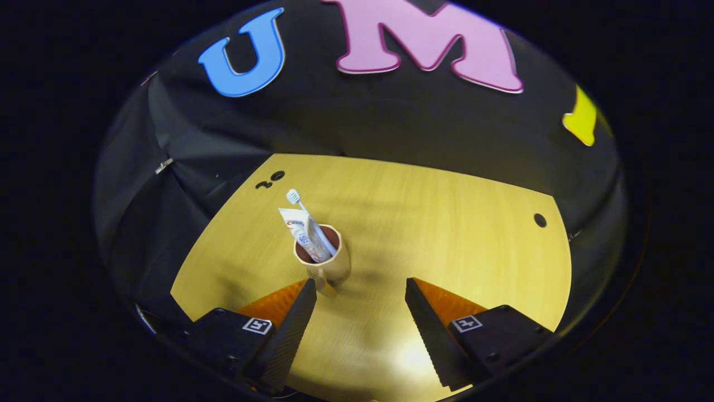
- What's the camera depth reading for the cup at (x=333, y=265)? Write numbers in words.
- ten inches
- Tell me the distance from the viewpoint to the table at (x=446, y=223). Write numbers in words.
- fourteen inches
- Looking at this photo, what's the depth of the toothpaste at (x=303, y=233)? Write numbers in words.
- eight inches
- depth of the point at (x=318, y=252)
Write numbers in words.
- nine inches
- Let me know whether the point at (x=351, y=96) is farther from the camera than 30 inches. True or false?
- false
